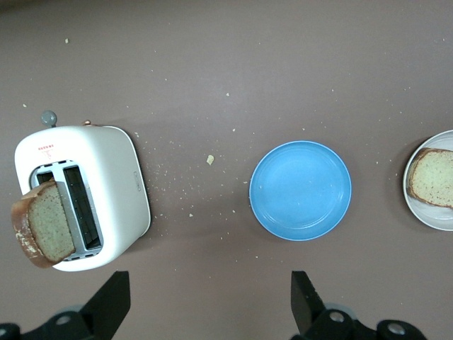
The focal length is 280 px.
Quick one, camera's view: which side of the toaster is farther from the gripper, left or right? Answer: left
To push the toaster aside, should the gripper travel along the right or left part of the frame? Answer: left
